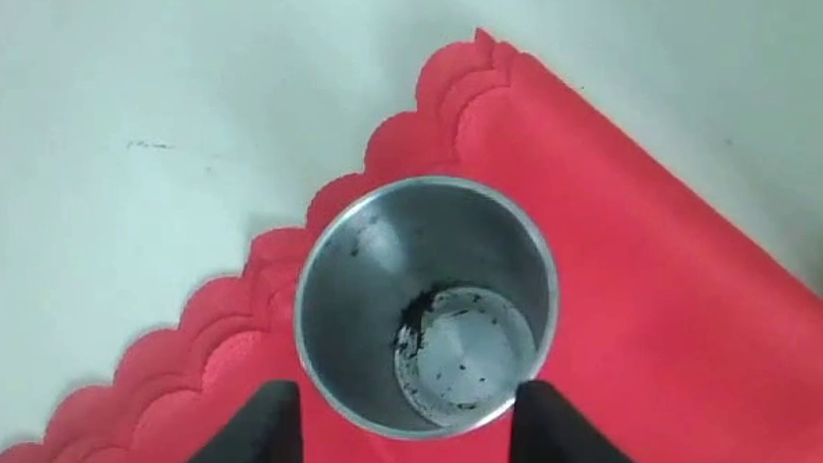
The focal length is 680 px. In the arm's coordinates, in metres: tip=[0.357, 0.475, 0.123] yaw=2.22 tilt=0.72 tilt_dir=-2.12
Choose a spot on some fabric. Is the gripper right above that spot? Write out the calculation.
Fabric: at (704, 360)
Spot straight below the gripper: (476, 441)
Gap right in the picture ~ 0.065 m
Gap up in the picture ~ 0.029 m
Picture right, in the arm's axes = (cos(yaw), sin(yaw)) = (cos(2.22), sin(2.22)) = (-0.605, 0.797)
Picture up, in the arm's axes = (-sin(yaw), cos(yaw)) = (-0.797, -0.605)
Move = gap right * picture right + gap up * picture up = 0.065 * (-0.605, 0.797) + 0.029 * (-0.797, -0.605) = (-0.062, 0.034) m
Target = tip + move = (0.357, 0.475) + (-0.062, 0.034) = (0.295, 0.509) m
Distance to move = sqrt((-0.062)**2 + 0.034**2) = 0.071 m
Lined up (within 0.02 m)? 0.071 >= 0.02, so no
